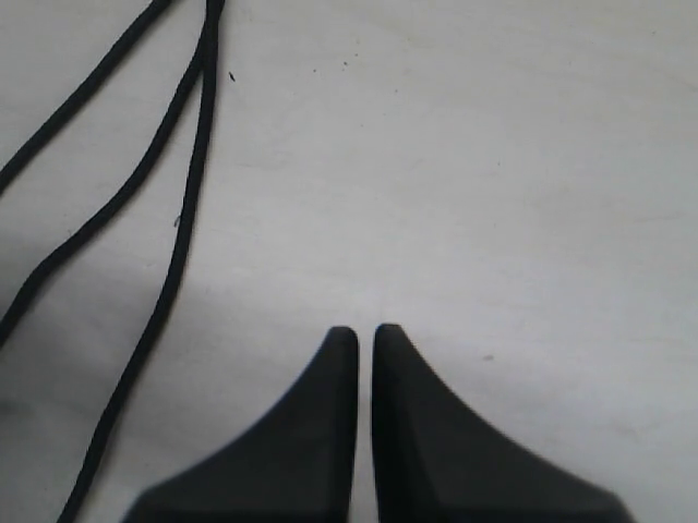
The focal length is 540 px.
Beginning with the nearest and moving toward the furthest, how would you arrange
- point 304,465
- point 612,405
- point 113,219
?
point 304,465 → point 612,405 → point 113,219

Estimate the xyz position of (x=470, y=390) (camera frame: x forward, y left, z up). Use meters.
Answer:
(0.236, -0.054, -0.066)

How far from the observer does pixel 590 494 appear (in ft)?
0.185

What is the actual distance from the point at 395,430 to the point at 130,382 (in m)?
0.206

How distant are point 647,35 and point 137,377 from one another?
0.960 feet

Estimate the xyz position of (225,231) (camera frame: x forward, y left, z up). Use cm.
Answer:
(26.2, 6.0, 0.4)

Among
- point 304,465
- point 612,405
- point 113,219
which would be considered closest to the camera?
point 304,465

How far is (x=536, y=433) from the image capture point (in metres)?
0.231

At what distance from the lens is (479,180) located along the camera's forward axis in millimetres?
256

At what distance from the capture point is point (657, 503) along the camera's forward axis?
221mm

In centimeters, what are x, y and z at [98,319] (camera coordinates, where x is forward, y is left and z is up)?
(25.8, 11.9, -3.8)

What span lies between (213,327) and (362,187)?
3.81 inches

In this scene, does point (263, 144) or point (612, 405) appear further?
point (263, 144)

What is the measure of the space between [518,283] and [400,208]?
0.209 ft

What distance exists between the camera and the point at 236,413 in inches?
9.58

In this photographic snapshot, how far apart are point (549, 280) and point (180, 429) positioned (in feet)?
0.588

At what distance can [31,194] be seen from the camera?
27.4cm

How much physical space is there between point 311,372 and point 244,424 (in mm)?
165

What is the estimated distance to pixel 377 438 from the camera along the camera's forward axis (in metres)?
0.104

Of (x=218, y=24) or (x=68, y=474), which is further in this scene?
(x=218, y=24)

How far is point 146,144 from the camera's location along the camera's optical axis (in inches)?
10.82

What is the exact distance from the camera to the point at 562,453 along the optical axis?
22.8 centimetres
